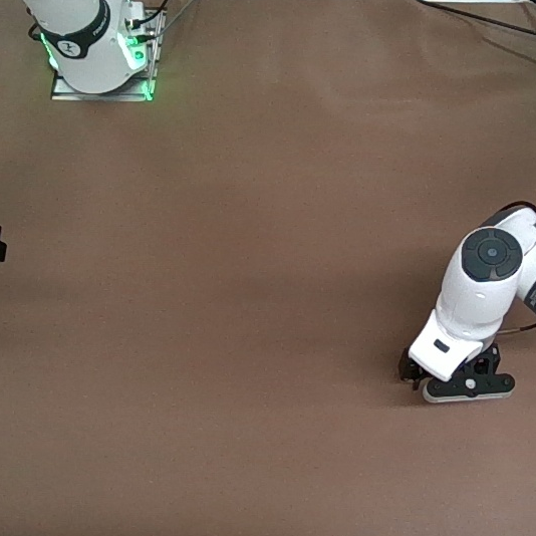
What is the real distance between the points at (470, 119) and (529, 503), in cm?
70.3
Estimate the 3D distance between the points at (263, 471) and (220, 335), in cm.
23.9
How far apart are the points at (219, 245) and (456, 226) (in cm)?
42.3
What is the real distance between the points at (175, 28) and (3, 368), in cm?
73.6
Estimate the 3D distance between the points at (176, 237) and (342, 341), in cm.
35.6
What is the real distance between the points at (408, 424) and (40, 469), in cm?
58.6
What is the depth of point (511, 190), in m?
1.191
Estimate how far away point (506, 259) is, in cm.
73.0
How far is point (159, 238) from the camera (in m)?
1.161
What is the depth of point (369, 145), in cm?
121.2
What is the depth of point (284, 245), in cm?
115.9
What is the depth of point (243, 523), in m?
1.005
